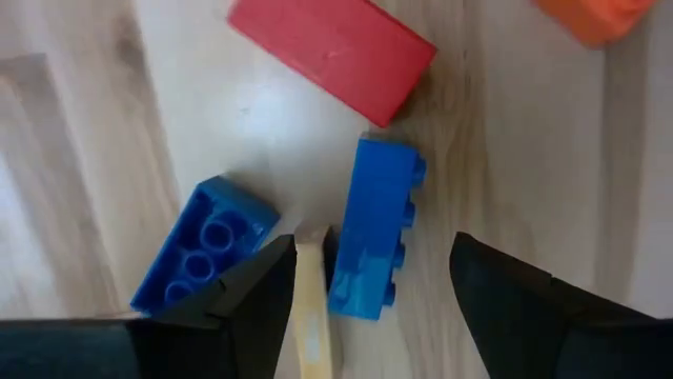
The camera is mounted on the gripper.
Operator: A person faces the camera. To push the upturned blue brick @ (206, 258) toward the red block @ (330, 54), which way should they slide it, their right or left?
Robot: Left.
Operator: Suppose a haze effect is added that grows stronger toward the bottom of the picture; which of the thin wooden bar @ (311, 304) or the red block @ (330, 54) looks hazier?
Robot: The thin wooden bar.
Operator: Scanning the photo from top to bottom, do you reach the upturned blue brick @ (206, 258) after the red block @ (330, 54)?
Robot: Yes.
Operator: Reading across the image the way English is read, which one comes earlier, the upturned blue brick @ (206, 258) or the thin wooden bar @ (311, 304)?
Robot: The upturned blue brick.
